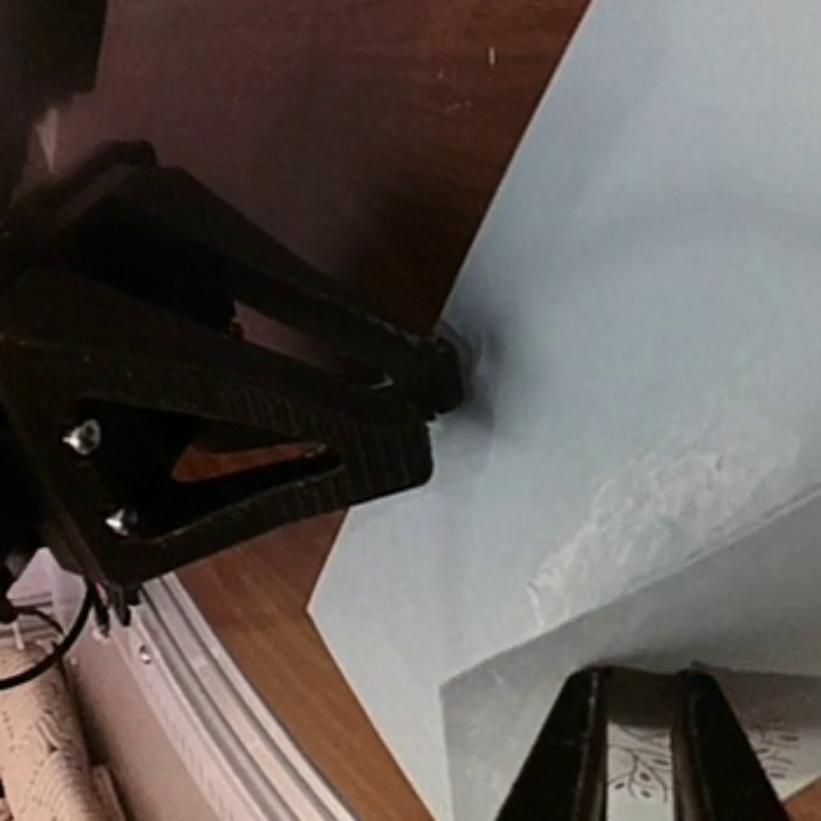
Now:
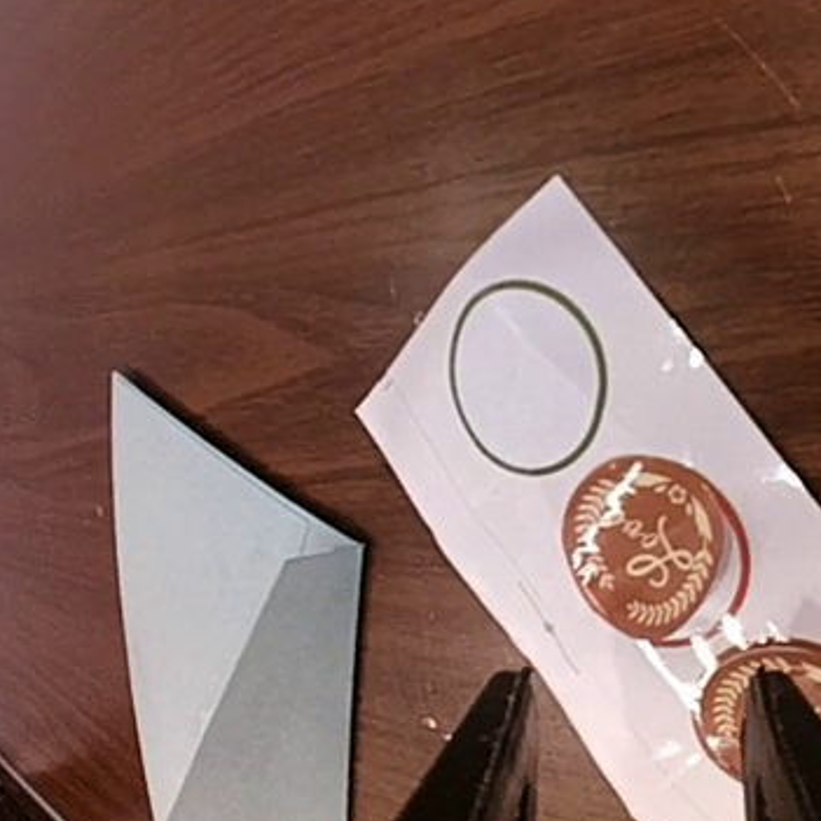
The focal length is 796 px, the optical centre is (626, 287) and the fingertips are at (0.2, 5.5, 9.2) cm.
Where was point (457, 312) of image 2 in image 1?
out of view
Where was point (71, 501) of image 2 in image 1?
[415, 43]
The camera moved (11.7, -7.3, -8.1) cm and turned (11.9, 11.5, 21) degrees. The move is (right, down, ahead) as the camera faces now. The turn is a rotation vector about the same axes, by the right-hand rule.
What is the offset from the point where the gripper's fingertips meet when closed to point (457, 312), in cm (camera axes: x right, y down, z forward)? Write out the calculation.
In image 1: out of view, so can't triangulate
Estimated depth ≈ 13.9 cm
Right of the camera = (x − centre x) × depth ÷ focal length = (457 − 626) × 13.9 ÷ 796 = -3.0 cm
Down from the camera = (y − centre y) × depth ÷ focal length = (312 − 287) × 13.9 ÷ 796 = 0.4 cm
Offset = (right, down, depth) − fingertips = (-3.0, 0.4, 13.9) − (0.2, 5.5, 9.2) = (-3.2, -5.1, 4.7) cm
Is that point where the fingertips would close? no
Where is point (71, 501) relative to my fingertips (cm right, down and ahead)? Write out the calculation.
In image 1: (415, 43)
Lens distortion: too large to triangulate
Estimated depth ≈ 23.3 cm
Right of the camera ≈ -20.2 cm
Down from the camera ≈ 7.8 cm
Offset = (right, down, depth) − fingertips = (-20.2, 7.8, 23.3) − (0.2, 5.5, 9.2) = (-20.4, 2.3, 14.1) cm
Is that point where the fingertips would close? no
